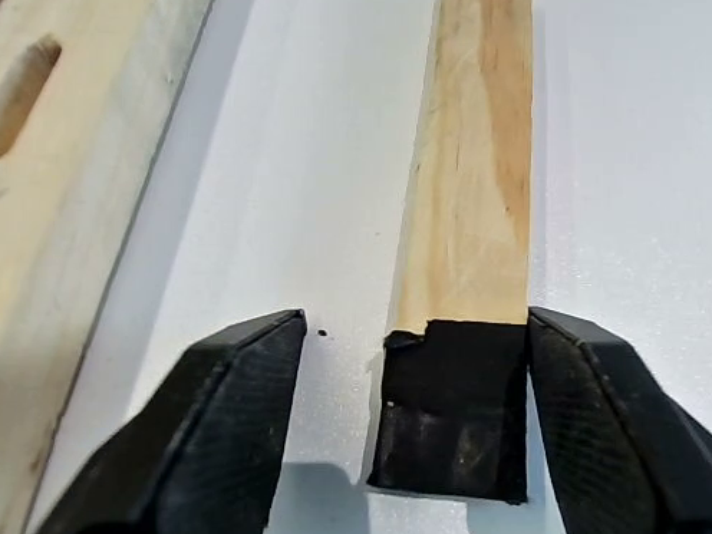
[request] camera to the spot at x=475, y=493 distance pls
[reply] 8.0 centimetres
[request] Which is farther from the spot the photo was taken from, the spot at x=91, y=213 or the spot at x=566, y=79?
[reply] The spot at x=566, y=79
[request] How far back from the spot at x=99, y=316 is the spot at x=162, y=134 along the optical axis?
[reply] 2.4 centimetres
[request] Determine the distance from the spot at x=566, y=79 to the spot at x=310, y=249.
[reply] 9.8 centimetres
